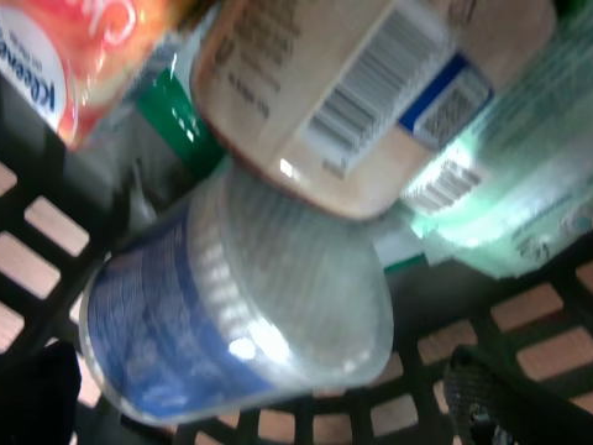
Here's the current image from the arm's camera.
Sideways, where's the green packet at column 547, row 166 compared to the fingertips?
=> 3.5 inches right
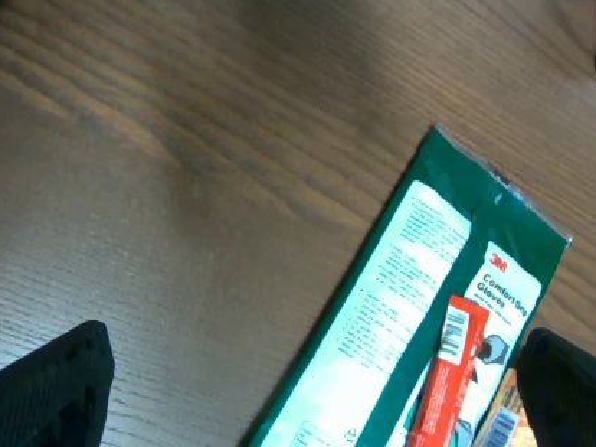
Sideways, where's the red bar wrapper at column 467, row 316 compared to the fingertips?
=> 3.8 inches right
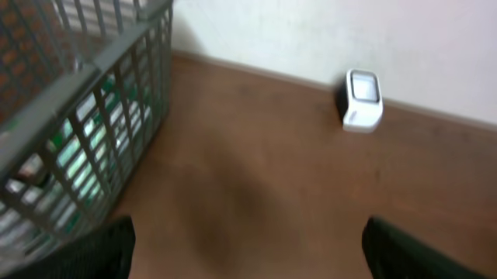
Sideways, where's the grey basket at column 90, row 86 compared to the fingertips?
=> 4.8 inches left
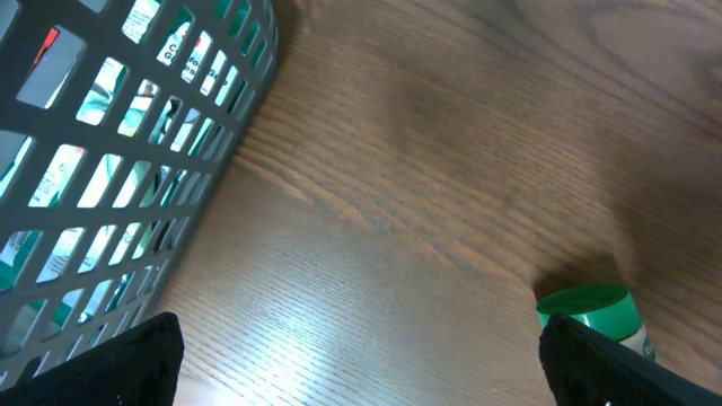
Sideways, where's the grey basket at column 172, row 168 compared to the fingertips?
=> 4.7 inches left
